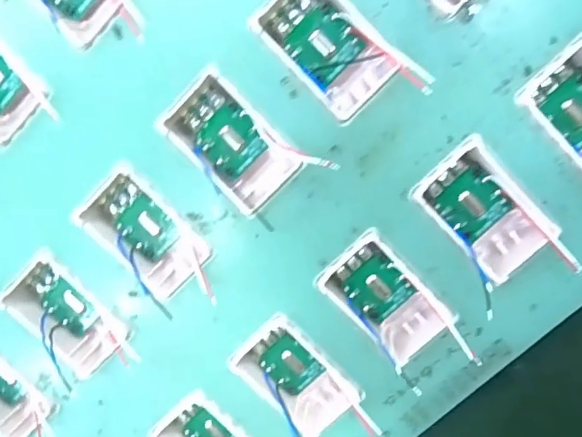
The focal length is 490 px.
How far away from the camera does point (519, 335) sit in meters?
0.128

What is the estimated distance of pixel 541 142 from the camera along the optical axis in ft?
0.386

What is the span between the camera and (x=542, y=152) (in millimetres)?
118

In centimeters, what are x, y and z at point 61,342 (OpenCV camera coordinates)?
(-6.3, 3.4, 13.3)

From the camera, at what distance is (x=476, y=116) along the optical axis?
117 mm

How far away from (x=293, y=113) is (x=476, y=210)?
5.4cm

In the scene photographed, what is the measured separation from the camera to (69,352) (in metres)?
0.133

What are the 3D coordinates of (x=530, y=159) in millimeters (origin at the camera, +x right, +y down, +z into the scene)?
(57, -14, 119)

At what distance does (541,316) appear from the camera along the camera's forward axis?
4.96 inches

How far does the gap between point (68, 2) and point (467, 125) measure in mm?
101

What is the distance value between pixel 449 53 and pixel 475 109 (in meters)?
0.014

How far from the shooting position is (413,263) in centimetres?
12.5

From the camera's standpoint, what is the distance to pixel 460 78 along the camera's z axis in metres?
0.116

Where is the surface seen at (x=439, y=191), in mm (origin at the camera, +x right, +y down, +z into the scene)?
(38, -7, 129)

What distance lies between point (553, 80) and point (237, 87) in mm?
76

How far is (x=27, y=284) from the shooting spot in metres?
0.135

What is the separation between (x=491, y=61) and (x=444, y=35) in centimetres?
1.2
